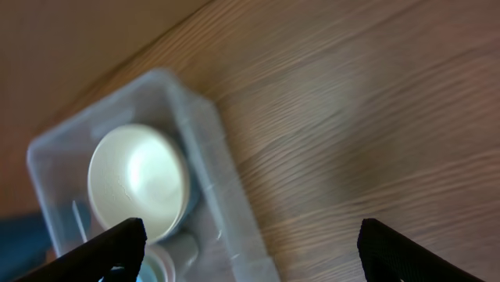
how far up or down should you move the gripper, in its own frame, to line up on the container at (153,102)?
down by 2.4 cm
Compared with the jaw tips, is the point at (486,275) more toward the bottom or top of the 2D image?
bottom
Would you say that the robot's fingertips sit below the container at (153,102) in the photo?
yes
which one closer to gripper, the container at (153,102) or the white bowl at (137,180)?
the container
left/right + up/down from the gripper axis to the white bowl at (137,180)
left by 18.6 cm, then down by 16.6 cm
